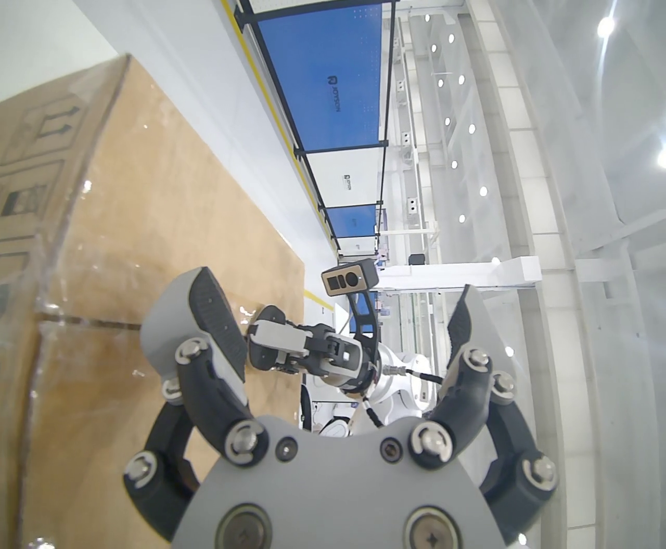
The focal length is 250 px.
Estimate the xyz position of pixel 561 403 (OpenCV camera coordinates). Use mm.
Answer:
(3643, 2136, 3835)

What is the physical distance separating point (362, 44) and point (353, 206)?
249.8 centimetres

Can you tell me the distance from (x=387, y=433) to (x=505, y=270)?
5.321 metres

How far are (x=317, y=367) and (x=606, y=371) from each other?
5.653 metres

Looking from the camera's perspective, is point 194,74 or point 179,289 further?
point 194,74

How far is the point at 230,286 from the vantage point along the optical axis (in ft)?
0.586

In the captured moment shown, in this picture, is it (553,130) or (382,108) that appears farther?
(553,130)

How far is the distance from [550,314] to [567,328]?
1.193 feet

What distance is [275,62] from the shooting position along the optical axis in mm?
2004

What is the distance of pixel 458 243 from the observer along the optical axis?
5.969 m

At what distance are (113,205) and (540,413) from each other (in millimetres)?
6251

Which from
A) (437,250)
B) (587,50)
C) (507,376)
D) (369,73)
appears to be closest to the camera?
(507,376)

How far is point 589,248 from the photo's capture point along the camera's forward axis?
376.2 centimetres

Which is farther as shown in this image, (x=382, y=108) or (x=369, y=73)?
(x=382, y=108)

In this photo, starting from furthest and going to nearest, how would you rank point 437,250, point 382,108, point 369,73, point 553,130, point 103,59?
point 437,250 → point 553,130 → point 382,108 → point 369,73 → point 103,59

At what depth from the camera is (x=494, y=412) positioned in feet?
0.244

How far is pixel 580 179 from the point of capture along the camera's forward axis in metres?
3.701

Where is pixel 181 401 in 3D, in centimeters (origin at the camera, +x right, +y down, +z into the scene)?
(-5.0, 4.1, 7.7)

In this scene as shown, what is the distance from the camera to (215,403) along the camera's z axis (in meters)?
0.065

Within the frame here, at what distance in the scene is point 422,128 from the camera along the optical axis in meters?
6.077

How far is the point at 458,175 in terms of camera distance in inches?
232.34

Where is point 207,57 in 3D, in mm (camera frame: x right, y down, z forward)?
(-784, -1284, 1387)

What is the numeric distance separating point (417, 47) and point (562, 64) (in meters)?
3.610
